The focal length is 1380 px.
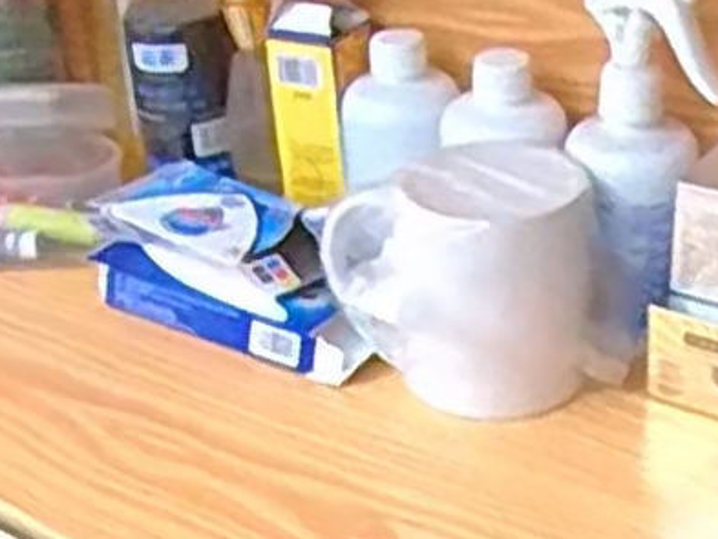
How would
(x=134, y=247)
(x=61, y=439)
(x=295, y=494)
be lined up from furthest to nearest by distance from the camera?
(x=134, y=247)
(x=61, y=439)
(x=295, y=494)

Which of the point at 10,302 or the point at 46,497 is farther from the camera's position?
the point at 10,302

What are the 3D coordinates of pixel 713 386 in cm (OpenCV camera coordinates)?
(14.7, 4.9, 57.2)

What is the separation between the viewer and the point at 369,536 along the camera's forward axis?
1.730ft

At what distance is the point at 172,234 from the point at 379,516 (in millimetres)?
191

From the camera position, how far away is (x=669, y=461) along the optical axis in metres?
0.590

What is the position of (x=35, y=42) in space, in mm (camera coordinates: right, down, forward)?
(-186, -130, 795)

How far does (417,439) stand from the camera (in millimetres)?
583

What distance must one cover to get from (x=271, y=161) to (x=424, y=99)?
0.104m

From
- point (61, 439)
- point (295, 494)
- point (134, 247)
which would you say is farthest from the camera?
point (134, 247)

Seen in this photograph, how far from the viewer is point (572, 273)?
0.582m

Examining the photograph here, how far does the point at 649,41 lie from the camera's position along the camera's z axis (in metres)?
0.577

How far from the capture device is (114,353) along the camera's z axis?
66.5 cm

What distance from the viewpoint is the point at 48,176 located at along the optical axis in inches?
29.54

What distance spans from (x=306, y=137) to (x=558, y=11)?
0.146 m

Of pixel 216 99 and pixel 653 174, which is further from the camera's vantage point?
pixel 216 99

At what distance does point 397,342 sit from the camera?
57.4cm

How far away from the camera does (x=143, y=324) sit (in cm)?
68.2

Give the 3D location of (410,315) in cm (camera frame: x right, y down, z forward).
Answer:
(2.1, 1.9, 56.2)

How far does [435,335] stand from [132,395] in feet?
0.499

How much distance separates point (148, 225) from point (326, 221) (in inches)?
4.24

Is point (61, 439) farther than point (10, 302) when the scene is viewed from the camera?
No

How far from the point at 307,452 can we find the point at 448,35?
0.222 m
